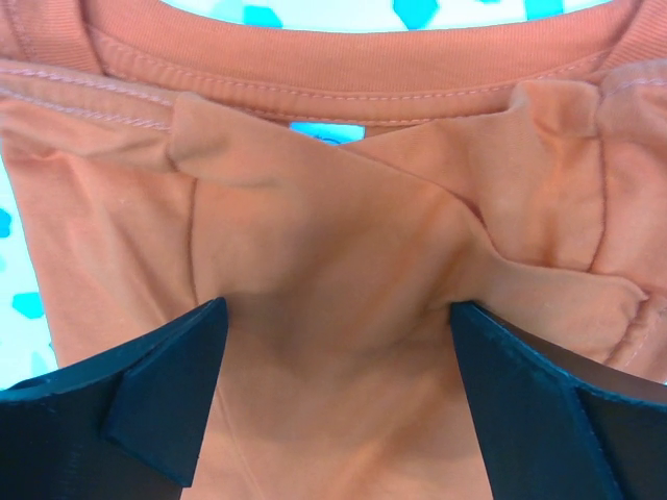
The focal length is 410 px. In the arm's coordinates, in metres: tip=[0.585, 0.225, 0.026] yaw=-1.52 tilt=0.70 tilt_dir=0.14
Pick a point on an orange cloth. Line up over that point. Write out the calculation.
Orange cloth: pixel (503, 186)
Going straight down, the gripper lands at: (339, 301)
Gap right in the image ≈ 0.057 m
Gap up in the image ≈ 0.043 m
Image right, in the arm's axes = (cos(yaw), sin(yaw)) = (cos(-1.52), sin(-1.52)) = (0.051, -0.999)
Image up, in the arm's axes = (-sin(yaw), cos(yaw)) = (0.999, 0.051)
Move = gap right × image right + gap up × image up = 0.057 × (0.051, -0.999) + 0.043 × (0.999, 0.051) = (0.046, -0.055) m
Target = tip + move = (0.585, 0.225) + (0.046, -0.055) = (0.631, 0.170) m
Distance to move = √(0.046² + (-0.055)²) = 0.072 m
Lined up before moving (within 0.02 m)? 0.072 ≥ 0.02, so no
